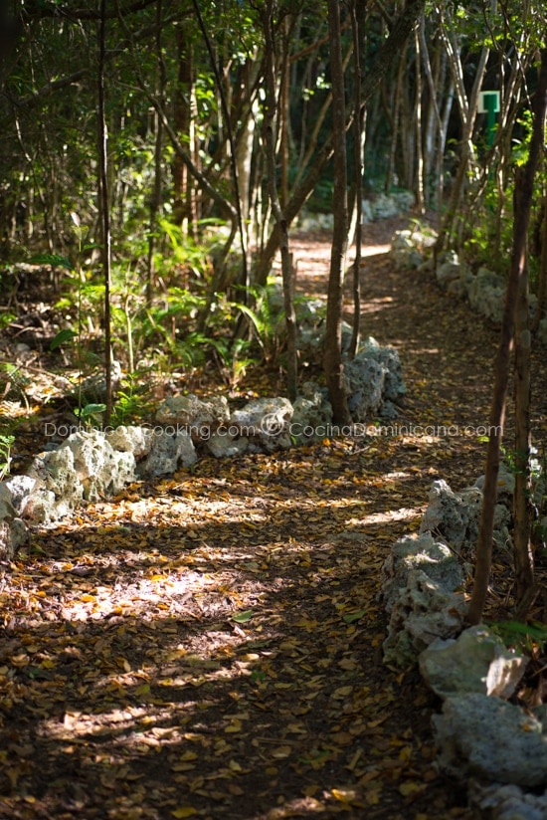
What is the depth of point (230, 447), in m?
5.590
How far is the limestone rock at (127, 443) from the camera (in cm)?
517.6
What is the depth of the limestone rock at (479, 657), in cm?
267.8
